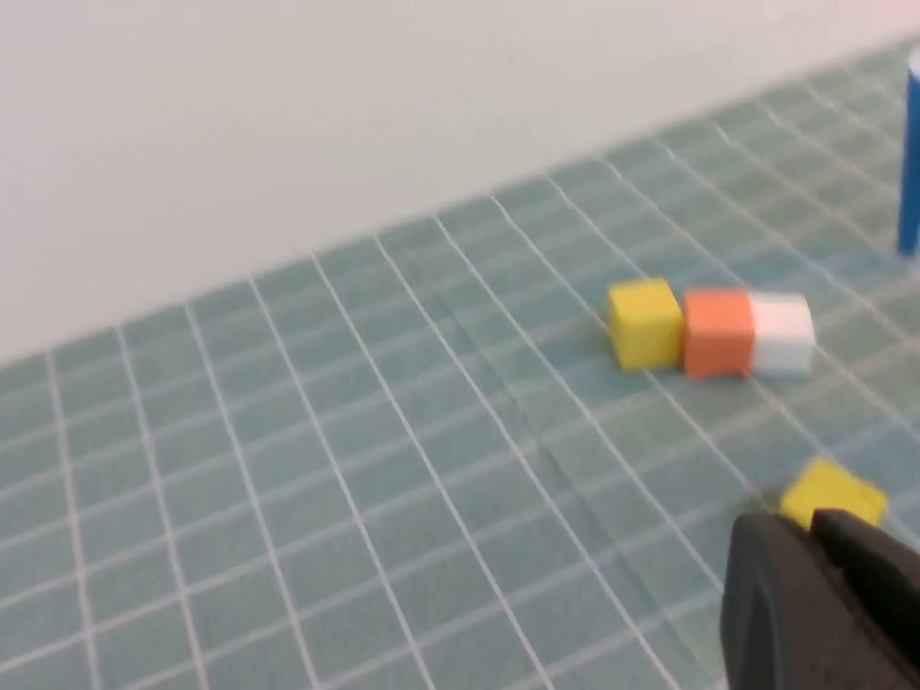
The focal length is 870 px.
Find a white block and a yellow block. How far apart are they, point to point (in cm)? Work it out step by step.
White block: pixel (784, 329), depth ≈ 51.1 cm
Yellow block: pixel (647, 316), depth ≈ 51.9 cm
Difference across the image ≈ 7.7 cm
Depth difference = 51.9 - 51.1 = 0.8 cm
Distance = √(difference across the image² + depth difference²) = √(7.7² + 0.8²) = 7.7 cm
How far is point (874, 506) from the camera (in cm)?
40.6
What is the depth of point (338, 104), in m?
0.629
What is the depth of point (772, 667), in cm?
9.5
